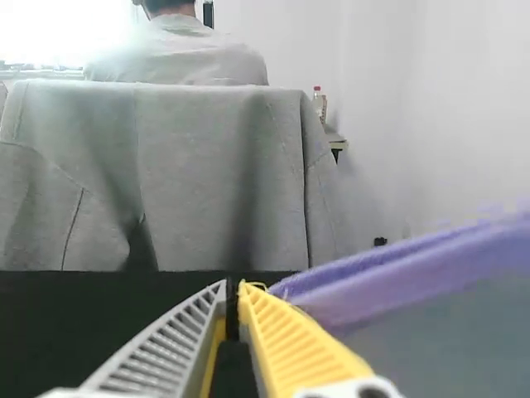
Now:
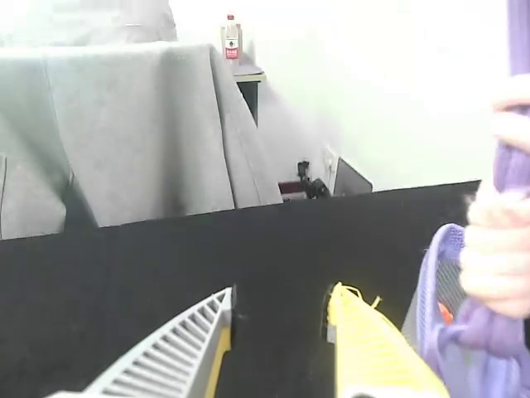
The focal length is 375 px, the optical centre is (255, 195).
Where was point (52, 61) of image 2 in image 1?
[143, 97]
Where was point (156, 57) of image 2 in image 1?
[245, 99]
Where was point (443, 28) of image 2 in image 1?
out of view
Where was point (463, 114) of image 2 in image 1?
out of view
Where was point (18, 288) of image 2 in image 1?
[55, 327]
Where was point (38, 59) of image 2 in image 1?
[131, 94]
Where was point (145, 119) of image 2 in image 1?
[224, 163]
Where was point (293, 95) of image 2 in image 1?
[375, 167]
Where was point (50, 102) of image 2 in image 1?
[135, 137]
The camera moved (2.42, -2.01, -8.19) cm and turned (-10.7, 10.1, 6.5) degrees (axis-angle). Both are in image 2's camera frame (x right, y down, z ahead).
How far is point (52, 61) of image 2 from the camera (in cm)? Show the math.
Same point in image 1: (143, 97)
Lens distortion: small
Corrected for the turn = (143, 97) rotated by (10.7, -10.1, -6.5) degrees = (38, 26)
Shift in y = 26 - 61 = -35 px
Pixels from centre = 26 - 195 = -169 px
Depth = (focal length × move down - pixels from centre × move ahead) / shift = (375 × (-2.01) - (-169) × (-8.19)) / (-35) = (-753.75 - 1384.11) / (-35) = -2137.86 / (-35) = 61.1 cm
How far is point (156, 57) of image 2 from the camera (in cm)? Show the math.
Same point in image 1: (245, 99)
Lens distortion: small
Corrected for the turn = (245, 99) rotated by (10.7, -10.1, -6.5) degrees = (158, 22)
Shift in y = 22 - 57 = -35 px
Pixels from centre = 22 - 195 = -173 px
Depth = (focal length × move down - pixels from centre × move ahead) / shift = (375 × (-2.01) - (-173) × (-8.19)) / (-35) = (-753.75 - 1416.87) / (-35) = -2170.62 / (-35) = 62.0 cm
